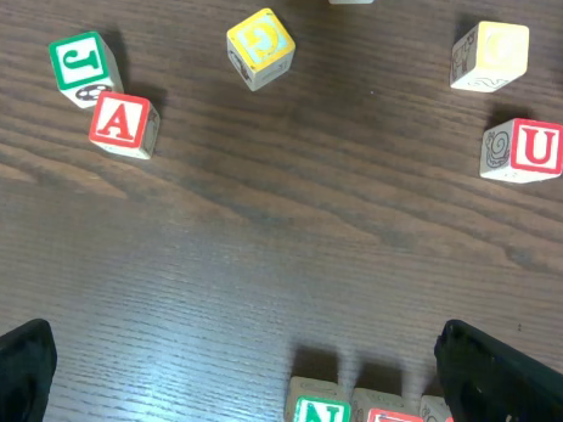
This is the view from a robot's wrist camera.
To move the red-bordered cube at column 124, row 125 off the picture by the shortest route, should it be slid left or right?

left

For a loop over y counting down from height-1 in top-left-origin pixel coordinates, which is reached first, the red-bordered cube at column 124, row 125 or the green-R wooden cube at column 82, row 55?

the red-bordered cube

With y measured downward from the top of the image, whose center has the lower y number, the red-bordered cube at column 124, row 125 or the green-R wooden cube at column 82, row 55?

the green-R wooden cube

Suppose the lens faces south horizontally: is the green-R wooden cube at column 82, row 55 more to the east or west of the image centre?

east

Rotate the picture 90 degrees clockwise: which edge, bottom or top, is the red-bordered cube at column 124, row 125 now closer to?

top

